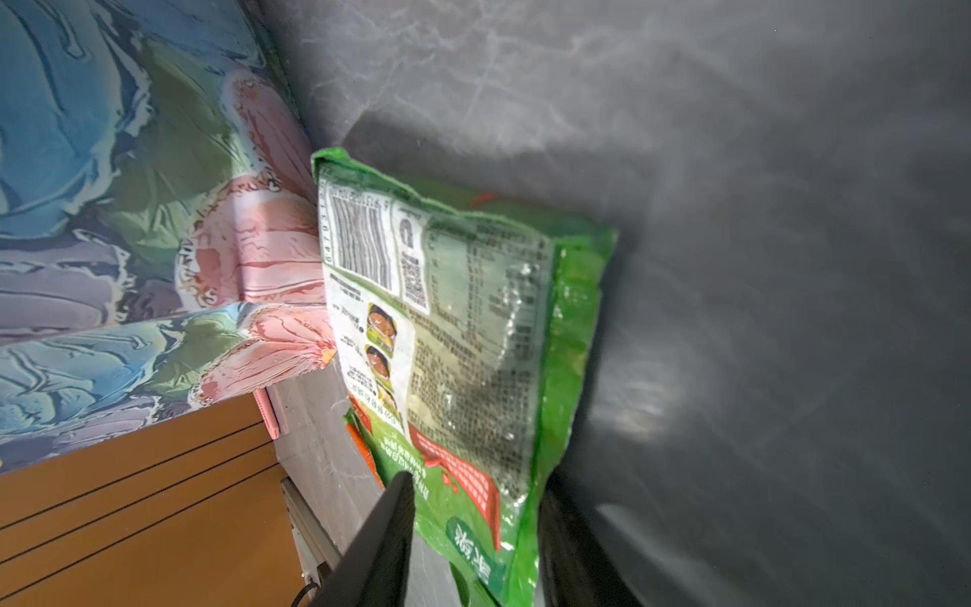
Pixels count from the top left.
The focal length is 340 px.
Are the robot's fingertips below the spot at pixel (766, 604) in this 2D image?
No.

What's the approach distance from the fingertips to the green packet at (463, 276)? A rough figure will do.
Around 0.01 m.

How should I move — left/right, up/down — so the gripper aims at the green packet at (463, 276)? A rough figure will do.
0.00 m to the left and 0.06 m up.

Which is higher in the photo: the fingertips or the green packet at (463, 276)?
The green packet at (463, 276).

